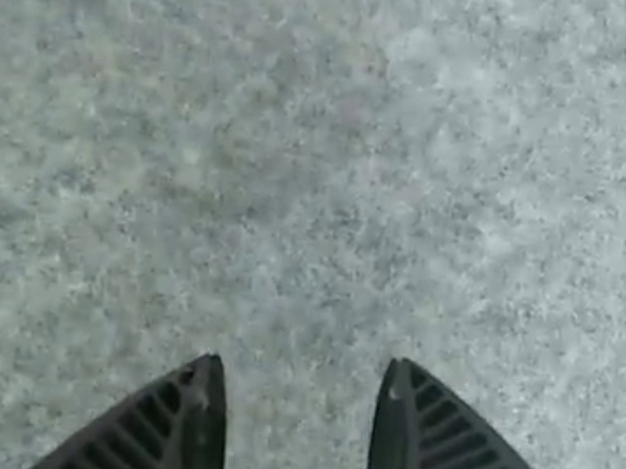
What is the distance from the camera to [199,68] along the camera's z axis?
17.7cm

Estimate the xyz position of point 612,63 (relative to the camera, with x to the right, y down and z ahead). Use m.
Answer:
(0.081, -0.046, 0.216)

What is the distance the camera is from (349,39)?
0.191 m

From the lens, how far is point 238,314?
16.3 cm

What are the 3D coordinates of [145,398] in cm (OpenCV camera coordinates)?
(-2.5, 2.4, 11.5)

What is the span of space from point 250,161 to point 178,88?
0.074ft

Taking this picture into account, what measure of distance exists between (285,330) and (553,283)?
69mm

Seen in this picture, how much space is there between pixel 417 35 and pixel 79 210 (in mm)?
94

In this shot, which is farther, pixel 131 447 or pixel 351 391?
pixel 351 391

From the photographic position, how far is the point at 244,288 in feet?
0.543

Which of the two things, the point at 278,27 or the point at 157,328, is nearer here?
the point at 157,328

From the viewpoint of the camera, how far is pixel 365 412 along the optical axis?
16.6 centimetres

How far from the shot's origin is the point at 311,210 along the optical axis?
0.175 metres

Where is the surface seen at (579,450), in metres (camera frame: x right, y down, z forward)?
(0.060, 0.049, 0.179)

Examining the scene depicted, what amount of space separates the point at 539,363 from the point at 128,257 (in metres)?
0.096

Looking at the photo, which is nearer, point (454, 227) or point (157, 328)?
point (157, 328)

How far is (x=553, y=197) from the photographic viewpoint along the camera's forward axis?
0.197 meters

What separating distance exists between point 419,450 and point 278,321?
6.3 cm

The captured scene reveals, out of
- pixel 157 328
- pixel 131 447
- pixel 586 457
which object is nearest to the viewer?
pixel 131 447

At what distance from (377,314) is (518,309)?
0.118ft

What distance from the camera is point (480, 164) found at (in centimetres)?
19.3

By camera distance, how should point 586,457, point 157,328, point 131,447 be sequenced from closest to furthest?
point 131,447, point 157,328, point 586,457

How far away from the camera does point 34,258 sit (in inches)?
6.05
